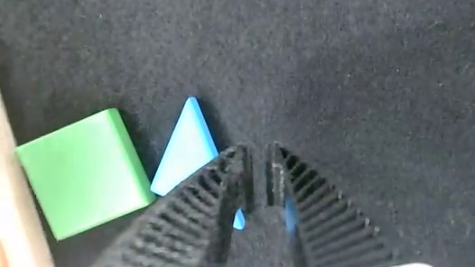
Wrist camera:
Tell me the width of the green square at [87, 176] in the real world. About 3.8 cm.
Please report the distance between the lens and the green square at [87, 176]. About 14.2 cm.
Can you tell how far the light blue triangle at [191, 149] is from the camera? About 14.1 cm.
